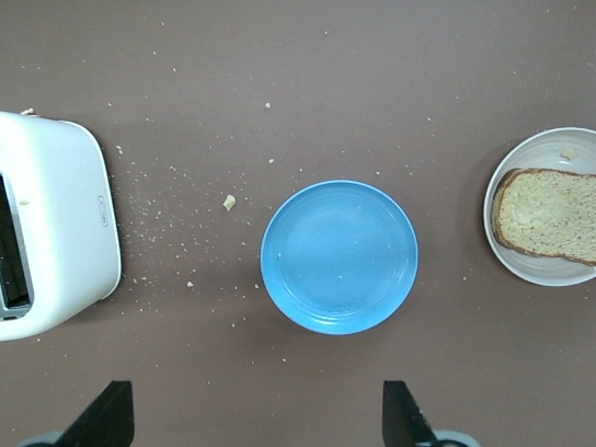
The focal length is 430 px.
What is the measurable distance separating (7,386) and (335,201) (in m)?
0.520

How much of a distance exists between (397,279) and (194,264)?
10.41 inches

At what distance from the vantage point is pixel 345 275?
554mm

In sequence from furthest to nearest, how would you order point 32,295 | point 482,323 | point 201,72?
point 482,323, point 201,72, point 32,295

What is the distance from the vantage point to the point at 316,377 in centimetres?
57.7

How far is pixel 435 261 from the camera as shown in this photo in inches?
22.01

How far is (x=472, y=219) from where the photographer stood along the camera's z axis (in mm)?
553

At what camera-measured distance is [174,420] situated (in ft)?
1.910

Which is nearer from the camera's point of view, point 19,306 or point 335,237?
point 19,306

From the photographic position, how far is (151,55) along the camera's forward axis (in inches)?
20.54

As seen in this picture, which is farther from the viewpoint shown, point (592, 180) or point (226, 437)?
point (226, 437)

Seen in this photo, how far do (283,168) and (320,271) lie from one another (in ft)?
0.463

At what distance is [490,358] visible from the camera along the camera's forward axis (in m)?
0.577

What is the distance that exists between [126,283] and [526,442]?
1.947 feet

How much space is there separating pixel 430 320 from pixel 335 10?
41.3cm

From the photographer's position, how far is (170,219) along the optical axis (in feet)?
1.796

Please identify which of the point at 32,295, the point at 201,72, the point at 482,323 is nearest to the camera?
the point at 32,295

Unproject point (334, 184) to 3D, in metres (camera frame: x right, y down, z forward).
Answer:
(0.045, -0.048, 0.527)

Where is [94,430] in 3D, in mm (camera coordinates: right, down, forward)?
(-58, 59, 118)

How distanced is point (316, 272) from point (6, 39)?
48.6 cm

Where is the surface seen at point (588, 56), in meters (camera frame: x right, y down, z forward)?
(0.357, -0.205, 0.530)

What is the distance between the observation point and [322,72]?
528 mm

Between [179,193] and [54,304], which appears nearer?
[54,304]
